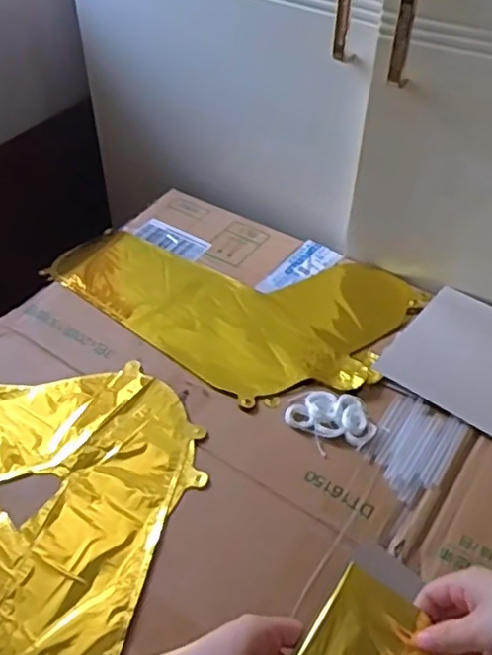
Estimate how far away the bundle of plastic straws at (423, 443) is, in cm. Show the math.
Opposite edges: (451, 416), (403, 503)
Actual size ≈ 9.0 cm
Apparent size = √((451 − 403)² + (503 − 416)²) = 99 px
Focal length ≈ 650 px
Distance = focal length × actual size / apparent size = 650 × 9.0 / 99 = 59.1 cm
